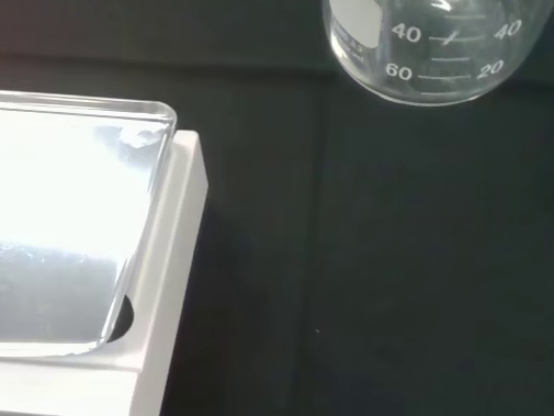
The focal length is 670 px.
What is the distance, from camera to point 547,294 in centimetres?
36.9

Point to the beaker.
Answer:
(447,26)

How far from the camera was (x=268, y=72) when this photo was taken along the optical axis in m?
0.471

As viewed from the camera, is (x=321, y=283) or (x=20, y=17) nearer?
(x=321, y=283)

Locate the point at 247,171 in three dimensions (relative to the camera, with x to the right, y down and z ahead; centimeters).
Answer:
(-1.9, -2.3, 42.7)

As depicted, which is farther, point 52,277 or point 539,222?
point 539,222

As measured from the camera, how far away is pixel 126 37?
1.639ft

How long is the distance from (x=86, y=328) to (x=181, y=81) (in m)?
0.225

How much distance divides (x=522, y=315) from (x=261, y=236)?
0.497ft

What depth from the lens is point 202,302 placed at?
14.99 inches

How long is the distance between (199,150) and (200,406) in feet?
0.483

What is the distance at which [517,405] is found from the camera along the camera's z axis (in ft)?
1.109

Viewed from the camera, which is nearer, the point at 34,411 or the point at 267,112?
the point at 34,411

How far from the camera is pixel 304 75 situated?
1.534 ft

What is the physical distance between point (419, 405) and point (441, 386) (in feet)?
0.050

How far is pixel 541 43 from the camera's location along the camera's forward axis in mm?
465

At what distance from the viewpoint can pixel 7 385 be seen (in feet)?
0.975

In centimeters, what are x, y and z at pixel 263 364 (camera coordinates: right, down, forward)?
(-0.7, 8.4, 35.8)
